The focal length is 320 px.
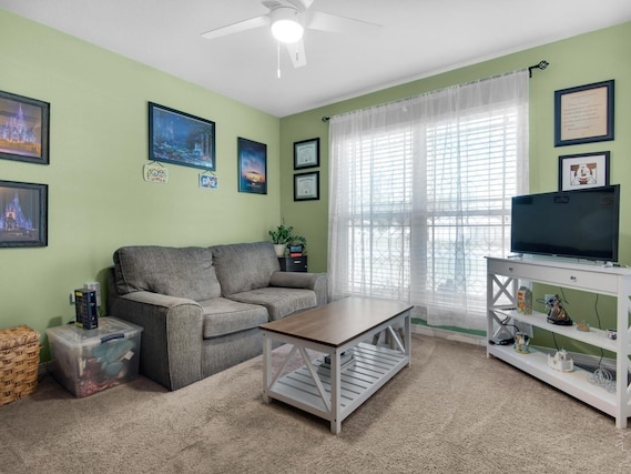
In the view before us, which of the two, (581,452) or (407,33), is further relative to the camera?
(407,33)

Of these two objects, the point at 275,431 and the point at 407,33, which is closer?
the point at 275,431

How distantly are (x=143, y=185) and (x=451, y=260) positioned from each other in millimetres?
3054

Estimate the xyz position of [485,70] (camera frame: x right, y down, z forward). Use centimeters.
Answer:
(160, -156, 291)

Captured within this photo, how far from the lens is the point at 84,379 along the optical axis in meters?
2.16

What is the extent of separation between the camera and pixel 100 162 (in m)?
2.84

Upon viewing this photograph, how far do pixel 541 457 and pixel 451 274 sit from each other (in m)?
1.75

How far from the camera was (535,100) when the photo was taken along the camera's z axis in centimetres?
268

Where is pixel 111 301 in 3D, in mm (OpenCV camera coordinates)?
(-1702, 540, 2766)

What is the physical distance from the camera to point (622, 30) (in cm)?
231

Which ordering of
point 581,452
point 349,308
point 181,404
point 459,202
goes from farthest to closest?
point 459,202 > point 349,308 > point 181,404 > point 581,452

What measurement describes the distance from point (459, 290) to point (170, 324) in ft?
8.21

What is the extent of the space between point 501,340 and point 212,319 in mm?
2409

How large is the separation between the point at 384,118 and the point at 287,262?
2.03 m

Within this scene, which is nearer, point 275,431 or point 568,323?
point 275,431

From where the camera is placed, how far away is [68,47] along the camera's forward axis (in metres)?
2.63

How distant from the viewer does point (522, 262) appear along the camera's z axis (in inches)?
91.3

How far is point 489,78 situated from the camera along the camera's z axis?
2.85m

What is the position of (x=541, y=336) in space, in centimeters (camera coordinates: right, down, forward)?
(198, 87, 268)

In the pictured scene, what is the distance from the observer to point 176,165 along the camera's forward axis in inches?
133

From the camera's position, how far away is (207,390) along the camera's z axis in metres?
2.22

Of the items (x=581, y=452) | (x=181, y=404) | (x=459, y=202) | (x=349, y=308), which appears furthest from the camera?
(x=459, y=202)

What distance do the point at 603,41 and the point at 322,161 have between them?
2.82 m
